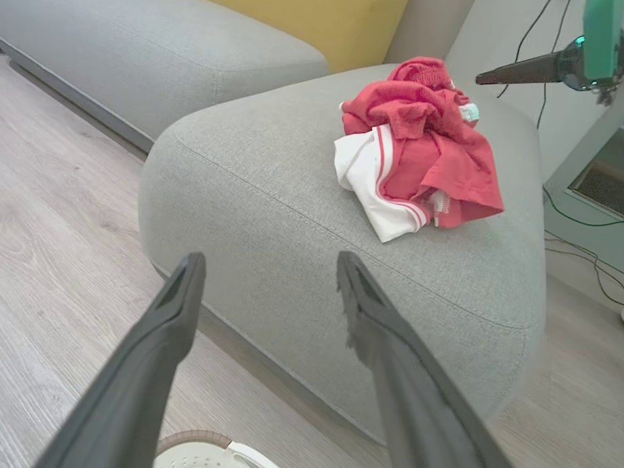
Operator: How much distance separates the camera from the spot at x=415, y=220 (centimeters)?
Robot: 36.4 cm
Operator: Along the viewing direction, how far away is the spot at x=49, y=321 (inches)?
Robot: 20.4 in
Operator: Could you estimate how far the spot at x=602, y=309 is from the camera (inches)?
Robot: 41.4 in
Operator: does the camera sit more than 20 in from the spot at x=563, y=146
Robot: yep
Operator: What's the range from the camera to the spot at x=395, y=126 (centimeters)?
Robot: 34.4 cm
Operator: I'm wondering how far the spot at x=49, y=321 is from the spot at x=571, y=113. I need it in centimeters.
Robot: 168.0 cm
